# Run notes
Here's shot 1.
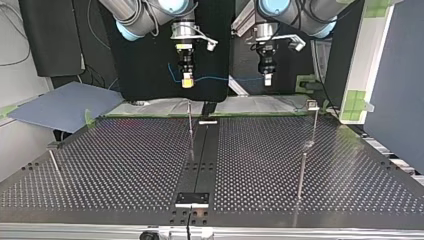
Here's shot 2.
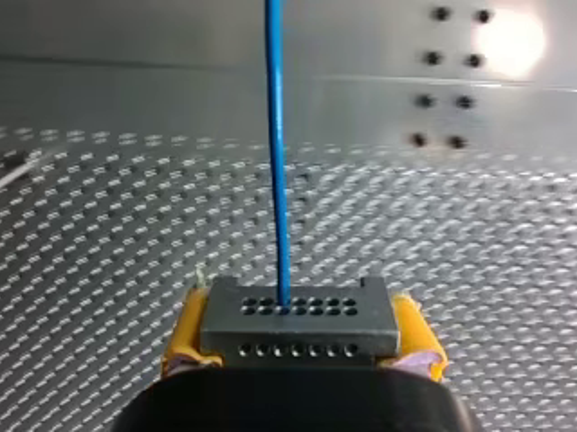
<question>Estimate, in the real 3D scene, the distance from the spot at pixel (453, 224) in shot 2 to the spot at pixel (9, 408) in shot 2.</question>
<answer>44.8 centimeters.</answer>
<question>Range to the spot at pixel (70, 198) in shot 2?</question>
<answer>44.5 centimeters.</answer>
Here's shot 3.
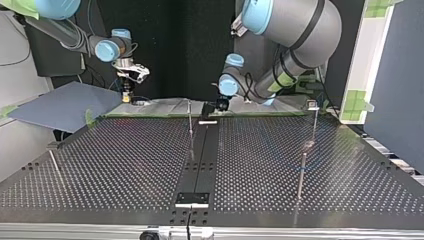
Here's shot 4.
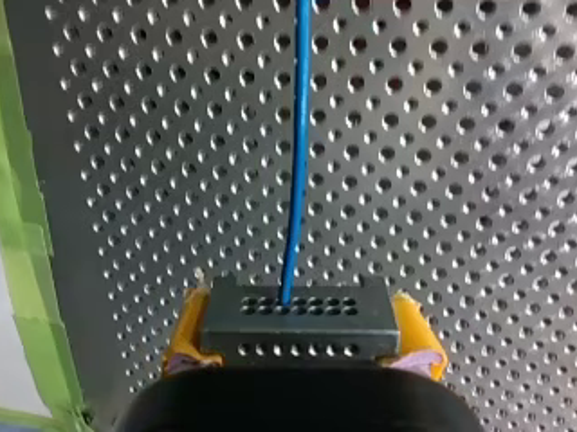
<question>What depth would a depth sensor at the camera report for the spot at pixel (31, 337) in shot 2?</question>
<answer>49.4 centimeters.</answer>
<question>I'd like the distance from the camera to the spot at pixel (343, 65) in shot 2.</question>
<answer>40.4 centimeters.</answer>
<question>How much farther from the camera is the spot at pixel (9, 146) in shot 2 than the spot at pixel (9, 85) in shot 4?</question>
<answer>9.6 centimeters.</answer>
